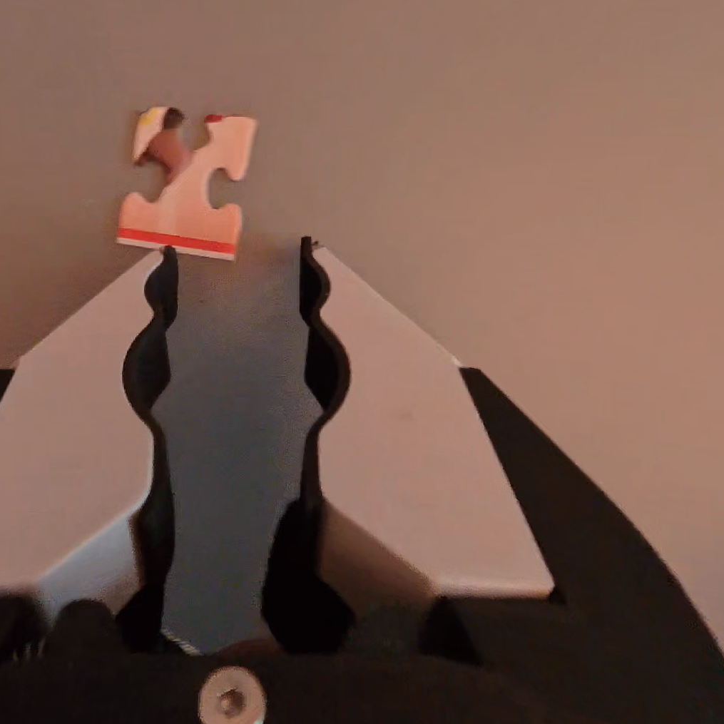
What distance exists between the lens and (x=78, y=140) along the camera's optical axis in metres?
0.145

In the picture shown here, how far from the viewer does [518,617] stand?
6.8 centimetres

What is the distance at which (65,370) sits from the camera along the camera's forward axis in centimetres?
8.4

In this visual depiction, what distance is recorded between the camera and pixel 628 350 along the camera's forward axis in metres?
0.165

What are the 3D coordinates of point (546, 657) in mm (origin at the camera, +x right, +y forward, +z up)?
(16, 65, -28)

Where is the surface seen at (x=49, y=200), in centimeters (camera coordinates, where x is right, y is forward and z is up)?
(-9.1, 14.6, 4.7)

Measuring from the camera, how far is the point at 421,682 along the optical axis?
0.056 meters

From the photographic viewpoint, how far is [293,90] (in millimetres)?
150

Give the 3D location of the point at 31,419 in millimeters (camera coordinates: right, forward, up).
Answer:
(-48, 75, -8)

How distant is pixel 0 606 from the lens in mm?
56

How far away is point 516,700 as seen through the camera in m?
0.057

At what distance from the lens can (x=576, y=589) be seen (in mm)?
72
